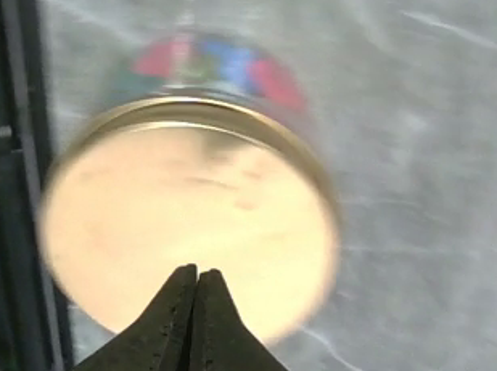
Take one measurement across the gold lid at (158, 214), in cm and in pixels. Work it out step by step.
Real size ~ 8.0 cm
Opposite edges: (42, 206), (339, 228)
Apparent size = sqrt((339 - 42)**2 + (228 - 206)**2) = 298 px
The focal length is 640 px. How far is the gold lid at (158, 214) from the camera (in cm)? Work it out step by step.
Distance from the camera = focal length * real size / apparent size = 640 * 8.0 / 298 = 17.2 cm
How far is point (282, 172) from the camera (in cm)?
16.0
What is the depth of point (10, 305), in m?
0.28
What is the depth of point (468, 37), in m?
0.21
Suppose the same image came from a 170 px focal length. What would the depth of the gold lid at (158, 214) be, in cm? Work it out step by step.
Distance from the camera = focal length * real size / apparent size = 170 * 8.0 / 298 = 4.6 cm
